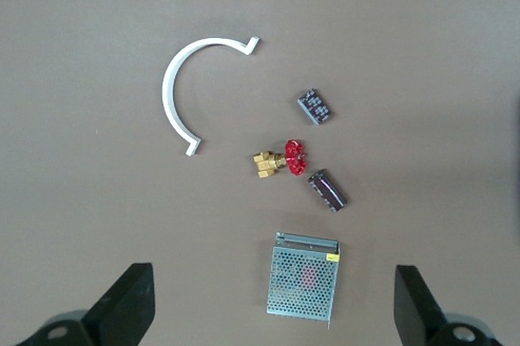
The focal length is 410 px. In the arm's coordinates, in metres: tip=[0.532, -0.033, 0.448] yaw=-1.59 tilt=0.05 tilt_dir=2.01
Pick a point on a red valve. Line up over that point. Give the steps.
Red valve: pixel (294, 155)
Going straight down, the gripper lands at: (307, 140)
Error right in the image ≈ -0.017 m
Error up in the image ≈ -0.015 m
Image right, in the arm's axes = (cos(yaw), sin(yaw)) = (cos(-1.59), sin(-1.59)) = (-0.019, -1.000)
Image up, in the arm's axes = (-sin(yaw), cos(yaw)) = (1.000, -0.019)
Move = error right × image right + error up × image up = -0.017 × (-0.019, -1.000) + (-0.015) × (1.000, -0.019) = (-0.015, 0.017) m
New position = tip + move = (0.532, -0.033) + (-0.015, 0.017) = (0.517, -0.016) m
Distance to move = √((-0.015)² + 0.017²) = 0.023 m
Lined up already (within 0.02 m)? 0.023 ≥ 0.02, so no
